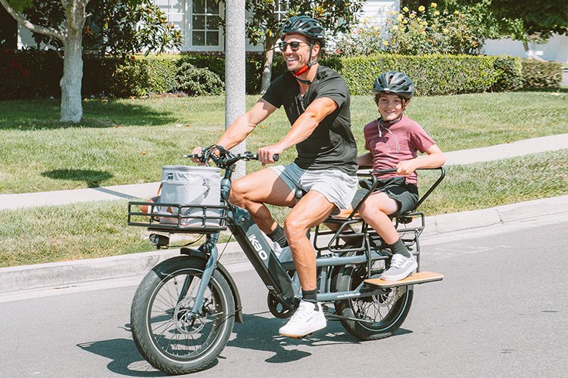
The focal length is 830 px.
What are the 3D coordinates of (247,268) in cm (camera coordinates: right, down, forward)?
(-35, 75, 784)

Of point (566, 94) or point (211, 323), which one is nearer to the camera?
point (211, 323)

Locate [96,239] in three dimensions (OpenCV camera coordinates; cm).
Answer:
(-182, 49, 809)

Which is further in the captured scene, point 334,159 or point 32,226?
point 32,226

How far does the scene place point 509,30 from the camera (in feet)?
129

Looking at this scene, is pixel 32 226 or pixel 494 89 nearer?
pixel 32 226

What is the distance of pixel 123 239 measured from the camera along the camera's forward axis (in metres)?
8.21

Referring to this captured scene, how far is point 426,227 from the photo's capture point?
9.20m

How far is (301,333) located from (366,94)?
16.9 metres

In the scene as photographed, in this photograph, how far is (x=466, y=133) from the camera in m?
15.6

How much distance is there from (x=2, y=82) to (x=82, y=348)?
15276mm

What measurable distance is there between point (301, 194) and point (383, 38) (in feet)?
64.8

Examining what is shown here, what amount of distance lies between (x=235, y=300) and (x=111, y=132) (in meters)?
9.61

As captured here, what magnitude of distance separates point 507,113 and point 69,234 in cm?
1214

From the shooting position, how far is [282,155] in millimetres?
13125

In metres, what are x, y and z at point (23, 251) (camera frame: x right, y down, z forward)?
(-2.38, 0.57, 7.61)

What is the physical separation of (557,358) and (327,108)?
2.16 m

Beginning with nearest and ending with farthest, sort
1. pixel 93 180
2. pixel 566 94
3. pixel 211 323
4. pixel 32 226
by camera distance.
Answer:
1. pixel 211 323
2. pixel 32 226
3. pixel 93 180
4. pixel 566 94

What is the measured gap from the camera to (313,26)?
5211 millimetres

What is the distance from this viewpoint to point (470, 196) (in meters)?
10.3

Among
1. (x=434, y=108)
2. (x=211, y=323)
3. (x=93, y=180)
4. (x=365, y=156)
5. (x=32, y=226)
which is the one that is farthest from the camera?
(x=434, y=108)

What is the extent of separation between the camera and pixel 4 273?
696cm

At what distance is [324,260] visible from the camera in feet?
17.8
